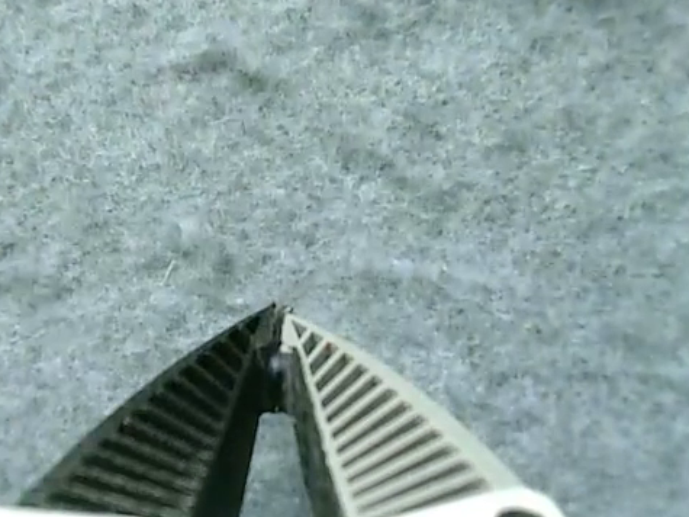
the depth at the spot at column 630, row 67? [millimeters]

135 mm

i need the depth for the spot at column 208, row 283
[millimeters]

141 mm

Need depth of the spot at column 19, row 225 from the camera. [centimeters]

14.7 cm

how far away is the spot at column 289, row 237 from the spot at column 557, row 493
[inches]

2.9 in

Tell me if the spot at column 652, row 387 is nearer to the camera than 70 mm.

No

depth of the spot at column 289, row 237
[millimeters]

140 mm

